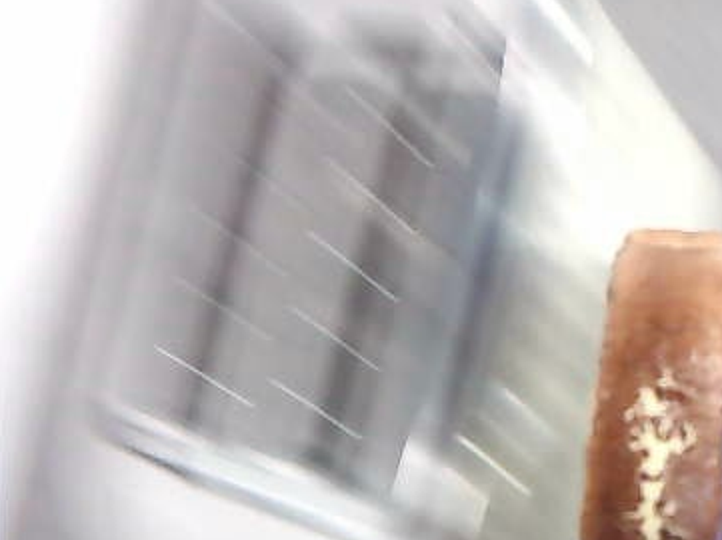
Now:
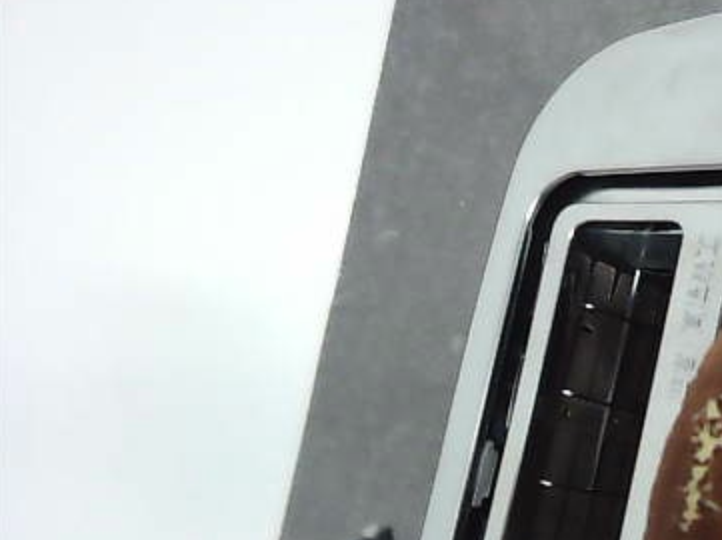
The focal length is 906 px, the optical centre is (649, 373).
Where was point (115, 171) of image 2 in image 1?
out of view
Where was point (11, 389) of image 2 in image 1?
out of view
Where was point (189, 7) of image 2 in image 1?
out of view
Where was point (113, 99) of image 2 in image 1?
out of view
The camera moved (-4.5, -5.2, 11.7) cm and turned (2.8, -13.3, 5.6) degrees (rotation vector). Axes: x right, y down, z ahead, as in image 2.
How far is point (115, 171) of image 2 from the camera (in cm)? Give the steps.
In image 1: out of view, so can't triangulate
Depth ≈ 50.7 cm
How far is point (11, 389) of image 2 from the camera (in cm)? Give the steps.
In image 1: out of view, so can't triangulate
Depth ≈ 47.4 cm
